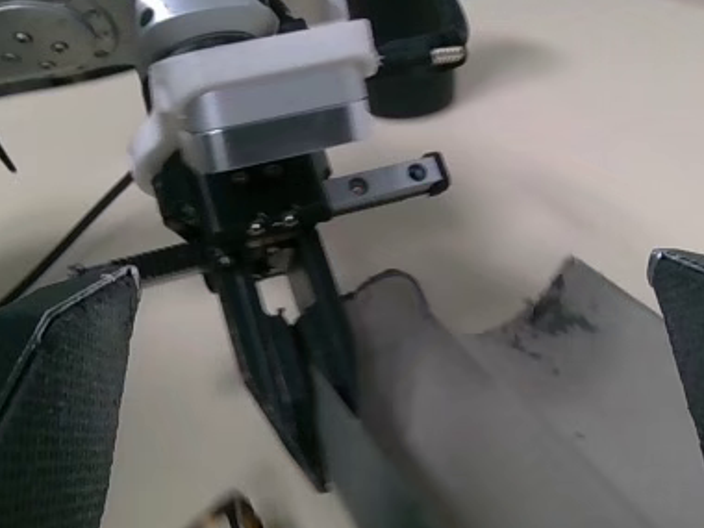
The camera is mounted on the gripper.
### depth check: the surface at [58, 301] vs the surface at [502, 232], which is farther
the surface at [502, 232]

### depth check: the surface at [169, 154] vs the surface at [597, 213], which is farther
the surface at [597, 213]

### depth check: the surface at [158, 80] vs the surface at [325, 414], which is farther
the surface at [325, 414]

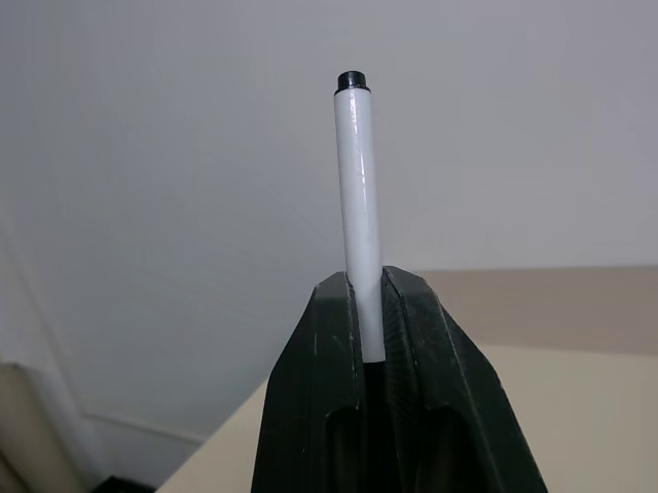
### depth check: the surface at [500, 393] vs the surface at [362, 85], which is farther
the surface at [362, 85]

### depth check: the surface at [353, 185] vs the surface at [309, 354], which is farther
the surface at [353, 185]

### depth check: the surface at [417, 341] vs the surface at [349, 286], which is farther
the surface at [349, 286]

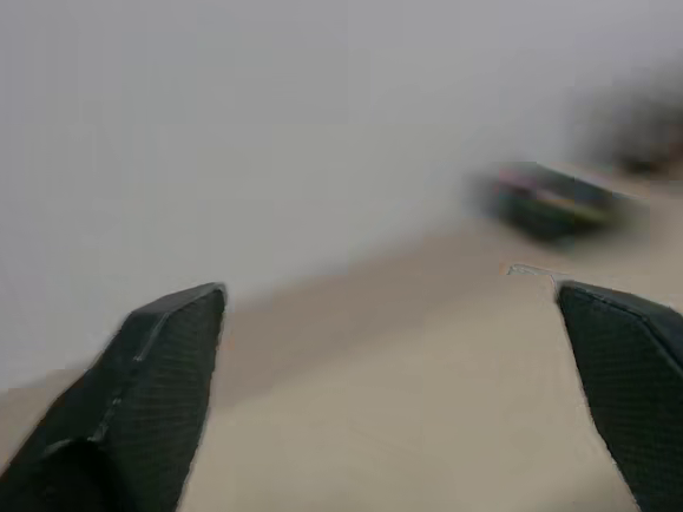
### depth check: the surface at [674, 89] vs the surface at [118, 335], which is farther
the surface at [674, 89]

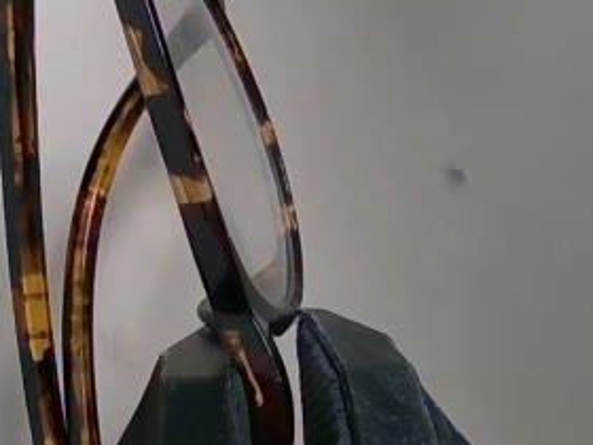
### depth check: the surface at [375, 181] vs the surface at [397, 422], which is farther
the surface at [375, 181]

